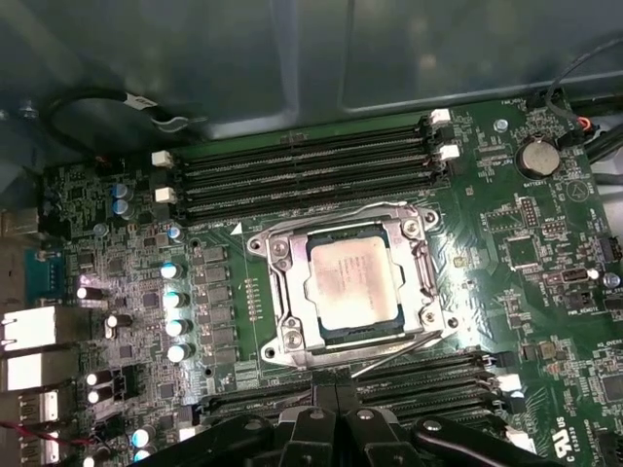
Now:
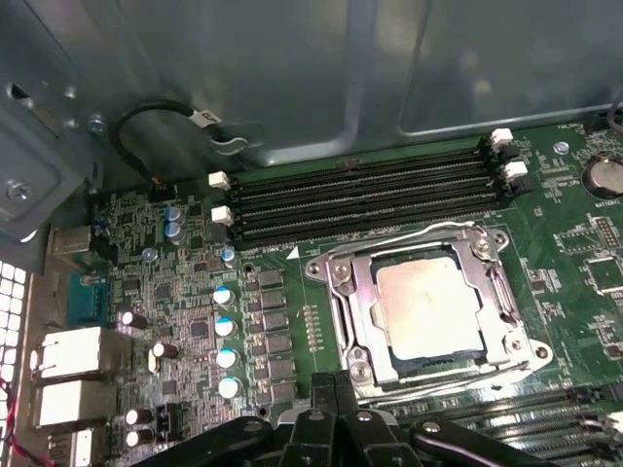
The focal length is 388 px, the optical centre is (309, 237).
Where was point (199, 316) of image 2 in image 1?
[150, 288]
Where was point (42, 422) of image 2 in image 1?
[10, 388]
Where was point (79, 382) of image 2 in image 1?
[39, 355]
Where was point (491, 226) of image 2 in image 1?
[423, 204]
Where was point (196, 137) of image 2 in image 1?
[135, 116]
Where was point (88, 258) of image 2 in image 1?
[40, 235]
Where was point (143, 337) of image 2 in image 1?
[100, 307]
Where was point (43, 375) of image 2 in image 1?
[6, 348]
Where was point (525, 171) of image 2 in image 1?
[457, 155]
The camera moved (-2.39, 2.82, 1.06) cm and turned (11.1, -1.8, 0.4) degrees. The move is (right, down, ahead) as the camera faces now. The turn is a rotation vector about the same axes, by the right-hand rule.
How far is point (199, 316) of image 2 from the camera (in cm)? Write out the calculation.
Same point in image 1: (150, 288)
Lens distortion: small
Corrected for the turn = (150, 288) rotated by (-11.1, 1.8, -0.4) degrees = (158, 367)
Disparity in y = 367 - 316 = 51 px
Pixels from centre = 367 - 237 = 130 px
Depth = (focal length · move down - pixels from centre · move ahead) / disparity = (388 · 2.82 - 130 · 1.06) / 51 = (1094.16 - 137.8) / 51 = 956.36 / 51 = 18.8 cm
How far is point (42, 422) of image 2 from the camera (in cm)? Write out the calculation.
Same point in image 1: (10, 388)
Lens distortion: small
Corrected for the turn = (10, 388) rotated by (-11.1, 1.8, -0.4) degrees = (1, 480)
Disparity in y = 480 - 422 = 58 px
Pixels from centre = 480 - 237 = 243 px
Depth = (focal length · move down - pixels from centre · move ahead) / disparity = (388 · 2.82 - 243 · 1.06) / 58 = (1094.16 - 257.58) / 58 = 836.58 / 58 = 14.4 cm
